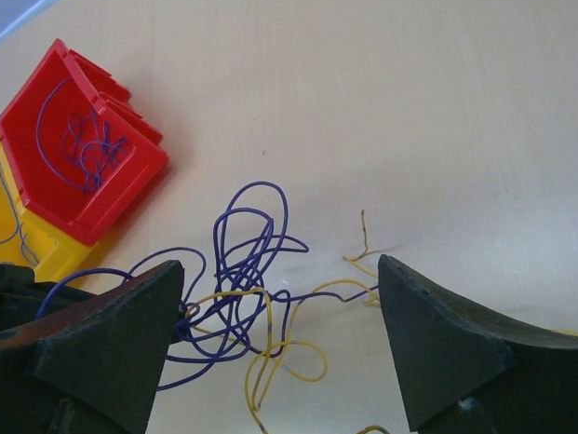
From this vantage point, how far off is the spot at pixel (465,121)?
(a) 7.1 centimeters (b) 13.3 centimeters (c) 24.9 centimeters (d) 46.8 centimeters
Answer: c
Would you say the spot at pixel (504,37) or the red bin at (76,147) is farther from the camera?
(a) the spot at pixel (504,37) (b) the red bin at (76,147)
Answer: b
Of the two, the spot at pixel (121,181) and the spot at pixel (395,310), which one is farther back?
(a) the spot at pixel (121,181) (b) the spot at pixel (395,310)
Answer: a
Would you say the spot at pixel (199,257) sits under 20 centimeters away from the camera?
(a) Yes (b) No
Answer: b
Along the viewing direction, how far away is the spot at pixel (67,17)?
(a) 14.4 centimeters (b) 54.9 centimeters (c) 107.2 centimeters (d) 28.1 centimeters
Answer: b
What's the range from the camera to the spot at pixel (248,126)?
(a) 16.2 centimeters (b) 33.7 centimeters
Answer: b
